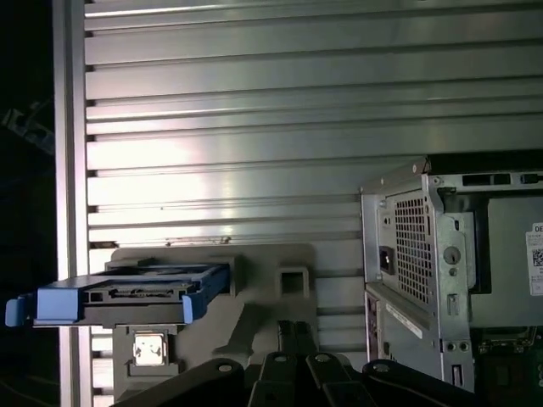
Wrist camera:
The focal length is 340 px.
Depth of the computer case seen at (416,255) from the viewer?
24.4 centimetres
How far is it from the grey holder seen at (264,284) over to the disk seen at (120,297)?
17.2 centimetres
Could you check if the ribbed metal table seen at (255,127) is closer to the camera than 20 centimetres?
No
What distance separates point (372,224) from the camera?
34.3 centimetres
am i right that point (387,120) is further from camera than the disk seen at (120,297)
Yes
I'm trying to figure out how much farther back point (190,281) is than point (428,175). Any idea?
4.4 centimetres
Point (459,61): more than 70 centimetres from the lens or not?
No
